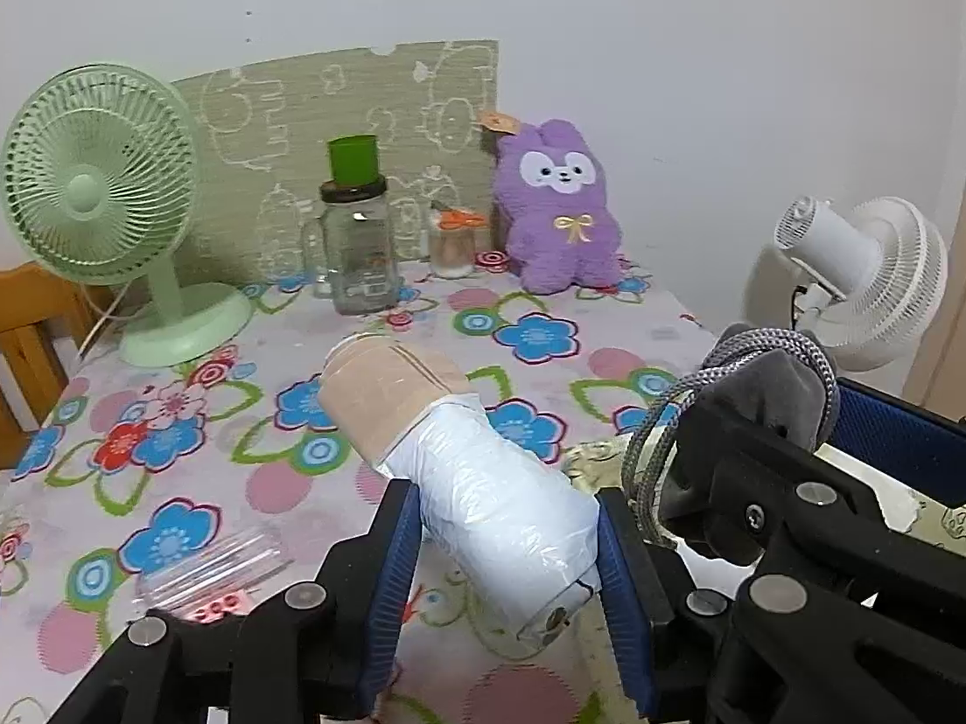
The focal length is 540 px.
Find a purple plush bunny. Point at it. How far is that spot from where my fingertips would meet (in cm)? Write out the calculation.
Where the fingertips would meet: pixel (500, 498), depth ≈ 13.1 cm
Purple plush bunny: pixel (565, 212), depth ≈ 58.3 cm
Ahead = object depth - fingertip depth = 58.3 - 13.1 = 45.2 cm
Right of the fingertips ≈ 7.2 cm
Down from the fingertips ≈ -19.8 cm
Distance = sqrt(ahead^2 + right^2 + down^2) = sqrt(45.2^2 + 7.2^2 + (-19.8)^2) = 49.9 cm
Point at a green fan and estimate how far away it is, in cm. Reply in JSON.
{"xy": [101, 203], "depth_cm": 35.6}
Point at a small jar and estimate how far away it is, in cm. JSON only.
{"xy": [451, 247], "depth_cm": 62.1}
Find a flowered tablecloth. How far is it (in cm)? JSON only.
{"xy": [163, 448], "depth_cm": 38.7}
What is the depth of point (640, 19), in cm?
59.2
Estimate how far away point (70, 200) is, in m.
0.339
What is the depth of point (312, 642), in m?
0.068
